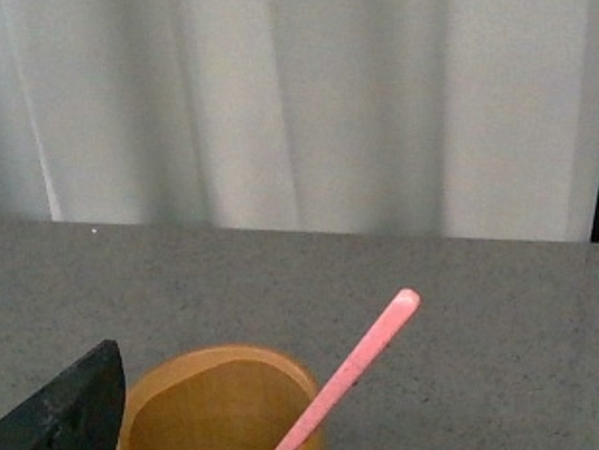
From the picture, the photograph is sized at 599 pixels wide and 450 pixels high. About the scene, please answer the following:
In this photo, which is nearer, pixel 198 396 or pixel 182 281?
pixel 198 396

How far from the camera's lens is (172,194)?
0.695 metres

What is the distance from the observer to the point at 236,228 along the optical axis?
666mm

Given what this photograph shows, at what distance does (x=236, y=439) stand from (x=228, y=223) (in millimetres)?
336

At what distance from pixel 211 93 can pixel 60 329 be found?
0.207 m

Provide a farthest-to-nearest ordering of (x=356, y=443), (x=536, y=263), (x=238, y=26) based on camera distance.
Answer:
(x=536, y=263) > (x=238, y=26) > (x=356, y=443)

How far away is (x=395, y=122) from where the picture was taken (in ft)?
2.022

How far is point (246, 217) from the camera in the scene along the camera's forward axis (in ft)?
2.167

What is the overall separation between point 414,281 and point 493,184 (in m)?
0.101

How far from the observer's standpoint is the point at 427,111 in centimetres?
60.5

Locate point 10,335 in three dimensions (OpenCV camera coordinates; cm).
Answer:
(-20.3, 7.7, 56.4)

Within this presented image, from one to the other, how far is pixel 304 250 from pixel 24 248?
0.764ft

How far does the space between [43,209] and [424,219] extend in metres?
0.341

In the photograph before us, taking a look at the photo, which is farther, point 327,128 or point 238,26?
point 327,128

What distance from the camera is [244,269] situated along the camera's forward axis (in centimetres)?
61.4

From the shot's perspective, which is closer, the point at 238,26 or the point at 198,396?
the point at 198,396

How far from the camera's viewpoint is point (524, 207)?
0.607 m

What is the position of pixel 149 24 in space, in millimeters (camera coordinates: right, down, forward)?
(-118, -159, 613)

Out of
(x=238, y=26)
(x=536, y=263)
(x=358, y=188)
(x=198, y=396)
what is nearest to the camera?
(x=198, y=396)

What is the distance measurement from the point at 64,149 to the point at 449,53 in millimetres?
324

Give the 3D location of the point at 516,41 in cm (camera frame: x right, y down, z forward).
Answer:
(15.4, -13.0, 52.8)

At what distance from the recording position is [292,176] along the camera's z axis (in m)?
0.624

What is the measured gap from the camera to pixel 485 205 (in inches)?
24.22
